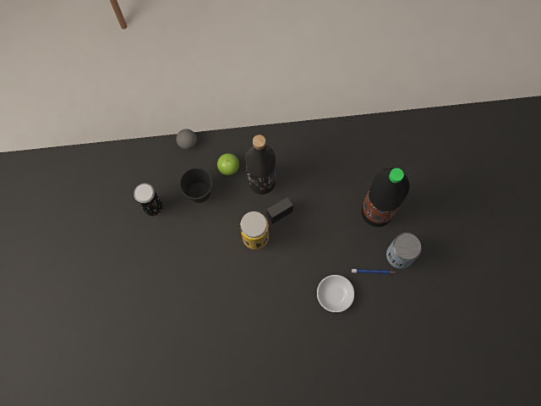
### What depth does the camera see the bottle located at (385,196) at? Tell me briefly.
Maybe 157 centimetres.

### What's the depth of the can located at (148,199) in this frame? Answer in a sentence.
That's 169 centimetres.

### Looking at this photo, would you say the surface at (239,122) is nearer to the camera than the ball located at (186,139)? (yes/no)
No

### What's the depth to the surface at (24,57)? Answer in a sentence.
It's roughly 289 centimetres from the lens.

### From the camera's viewpoint, is the surface at (390,272) closer in than the surface at (166,129)? (yes/no)
Yes

